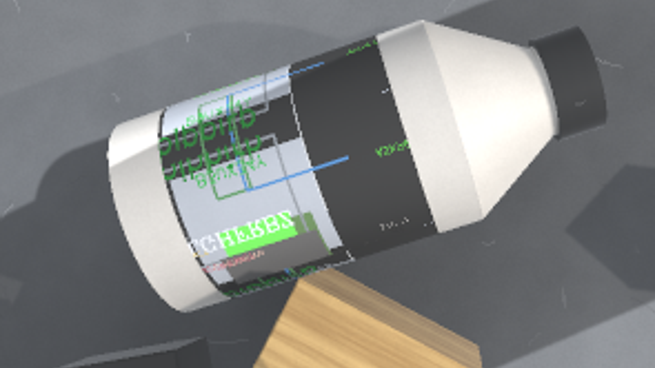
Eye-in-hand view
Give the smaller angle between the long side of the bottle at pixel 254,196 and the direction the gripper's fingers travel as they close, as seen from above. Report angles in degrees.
Around 18°
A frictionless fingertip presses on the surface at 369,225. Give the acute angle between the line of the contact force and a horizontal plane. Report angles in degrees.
Around 41°
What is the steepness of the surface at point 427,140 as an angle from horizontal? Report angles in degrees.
Around 12°
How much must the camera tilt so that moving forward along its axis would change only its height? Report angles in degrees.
Around 10°
